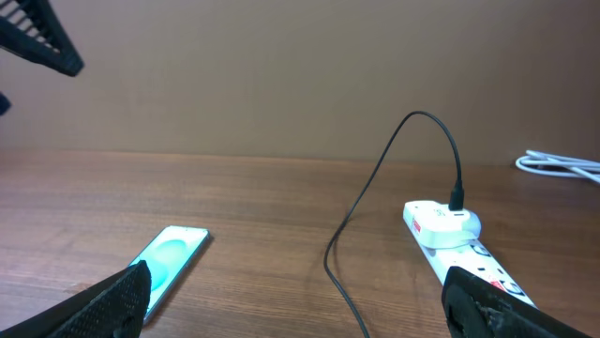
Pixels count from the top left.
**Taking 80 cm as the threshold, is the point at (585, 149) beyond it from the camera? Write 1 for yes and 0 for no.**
0

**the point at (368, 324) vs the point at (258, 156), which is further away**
The point at (258, 156)

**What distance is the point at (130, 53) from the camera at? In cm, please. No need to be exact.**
62 cm

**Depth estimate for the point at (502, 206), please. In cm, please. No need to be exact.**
47 cm

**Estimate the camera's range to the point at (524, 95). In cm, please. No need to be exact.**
54 cm

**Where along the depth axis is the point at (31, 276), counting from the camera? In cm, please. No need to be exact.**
36 cm

